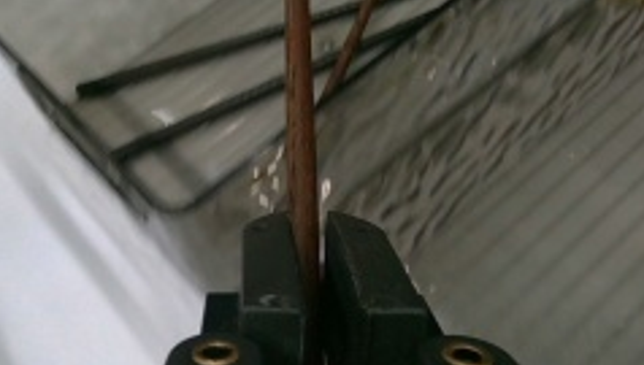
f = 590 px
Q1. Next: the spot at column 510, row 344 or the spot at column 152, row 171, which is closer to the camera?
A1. The spot at column 510, row 344

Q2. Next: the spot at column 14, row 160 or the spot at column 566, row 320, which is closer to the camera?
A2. The spot at column 566, row 320

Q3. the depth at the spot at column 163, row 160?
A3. 10.6 in

